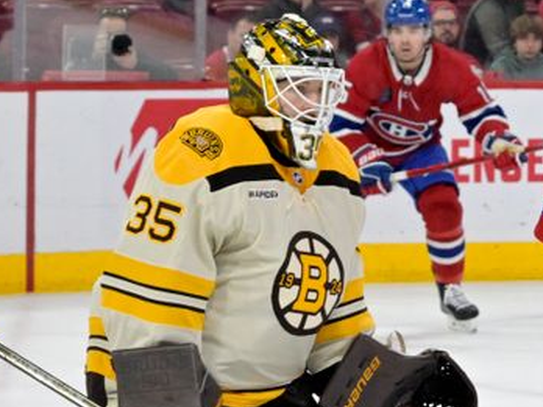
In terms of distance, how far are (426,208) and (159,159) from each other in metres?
7.57

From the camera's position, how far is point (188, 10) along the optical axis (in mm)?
15999

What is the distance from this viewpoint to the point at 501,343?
13094 millimetres

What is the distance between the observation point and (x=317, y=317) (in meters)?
6.84

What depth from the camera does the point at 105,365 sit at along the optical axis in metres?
6.69

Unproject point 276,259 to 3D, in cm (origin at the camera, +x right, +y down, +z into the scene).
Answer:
(1, 9, 670)

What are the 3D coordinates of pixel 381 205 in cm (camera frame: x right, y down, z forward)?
(43, 1, 1603)

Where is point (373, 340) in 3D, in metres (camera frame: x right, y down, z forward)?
(0.17, 0.23, 6.98)

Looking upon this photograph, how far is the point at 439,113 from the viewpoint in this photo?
1415 cm

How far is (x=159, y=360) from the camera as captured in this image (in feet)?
20.3

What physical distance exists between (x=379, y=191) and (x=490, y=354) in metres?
1.43

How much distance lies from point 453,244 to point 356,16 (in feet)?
8.65

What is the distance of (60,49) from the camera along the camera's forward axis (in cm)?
1547

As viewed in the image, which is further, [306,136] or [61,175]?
[61,175]

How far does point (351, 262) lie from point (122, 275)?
0.65 meters

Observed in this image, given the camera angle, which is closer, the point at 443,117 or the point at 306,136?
the point at 306,136

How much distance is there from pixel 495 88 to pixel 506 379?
4483 millimetres

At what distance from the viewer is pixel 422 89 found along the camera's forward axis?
13.9m

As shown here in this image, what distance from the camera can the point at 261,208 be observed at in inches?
261

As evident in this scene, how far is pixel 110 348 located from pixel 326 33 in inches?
392

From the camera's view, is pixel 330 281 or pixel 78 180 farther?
pixel 78 180
